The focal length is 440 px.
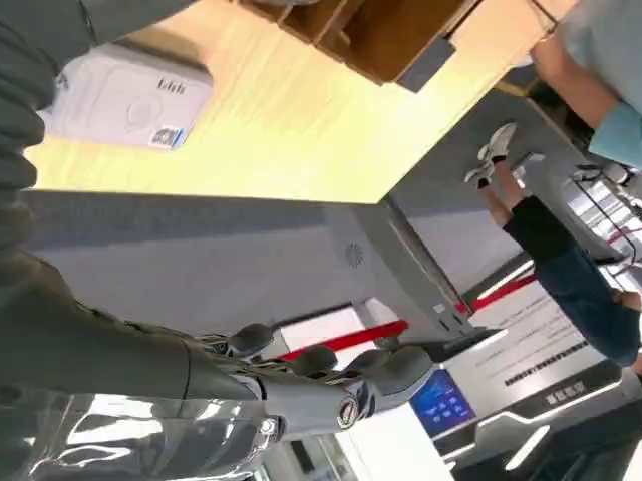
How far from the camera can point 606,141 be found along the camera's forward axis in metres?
0.922

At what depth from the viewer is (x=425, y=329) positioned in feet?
6.557

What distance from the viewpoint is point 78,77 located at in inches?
12.42

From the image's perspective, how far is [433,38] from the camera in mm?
276
